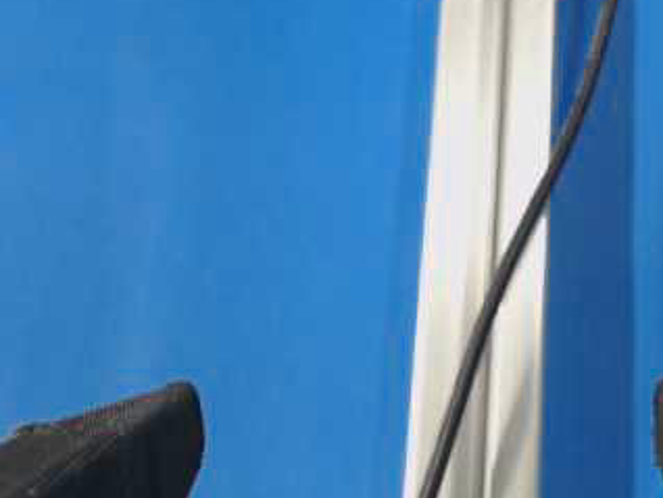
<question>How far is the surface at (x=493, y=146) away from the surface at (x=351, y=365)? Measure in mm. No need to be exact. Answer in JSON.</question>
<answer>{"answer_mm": 64}</answer>
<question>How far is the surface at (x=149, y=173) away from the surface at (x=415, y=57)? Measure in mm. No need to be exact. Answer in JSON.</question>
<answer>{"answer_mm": 78}</answer>
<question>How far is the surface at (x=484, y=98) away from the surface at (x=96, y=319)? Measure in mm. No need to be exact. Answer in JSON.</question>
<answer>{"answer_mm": 113}</answer>
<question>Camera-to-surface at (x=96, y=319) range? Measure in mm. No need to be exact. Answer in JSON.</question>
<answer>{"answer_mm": 350}</answer>
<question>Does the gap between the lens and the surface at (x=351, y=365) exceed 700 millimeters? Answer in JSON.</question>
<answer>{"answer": false}</answer>
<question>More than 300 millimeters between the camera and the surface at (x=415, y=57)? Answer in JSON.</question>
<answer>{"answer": true}</answer>
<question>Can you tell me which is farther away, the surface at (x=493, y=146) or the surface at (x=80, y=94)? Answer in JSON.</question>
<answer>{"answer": "surface at (x=80, y=94)"}</answer>
